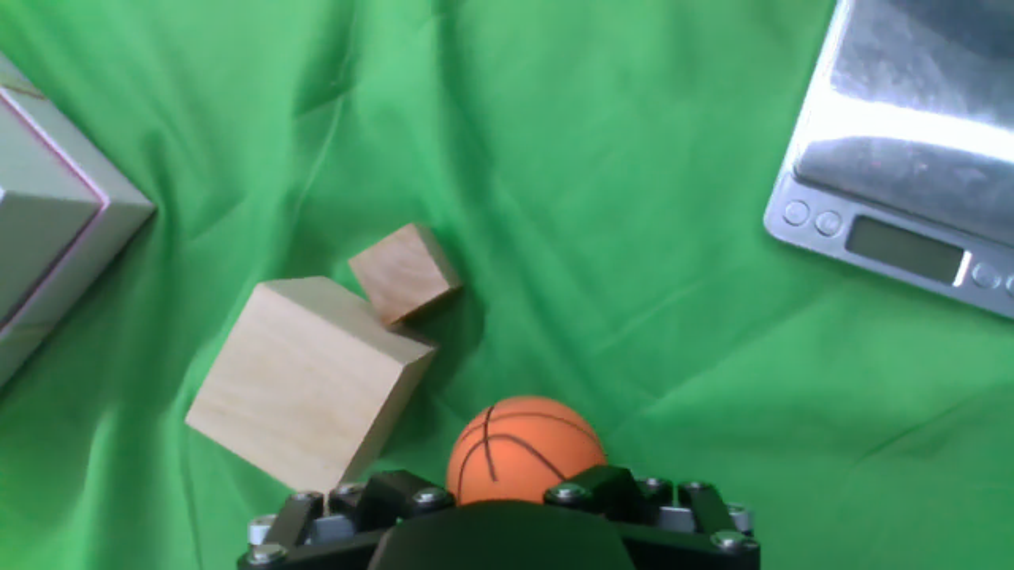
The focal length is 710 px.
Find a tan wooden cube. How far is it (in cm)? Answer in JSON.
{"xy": [311, 380], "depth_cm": 25.1}
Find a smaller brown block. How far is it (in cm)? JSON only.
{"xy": [406, 273], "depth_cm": 27.7}
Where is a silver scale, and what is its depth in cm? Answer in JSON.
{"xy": [903, 151], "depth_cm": 27.0}
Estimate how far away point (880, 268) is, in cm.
27.4
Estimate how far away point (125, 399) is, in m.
0.319
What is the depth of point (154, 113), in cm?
31.6
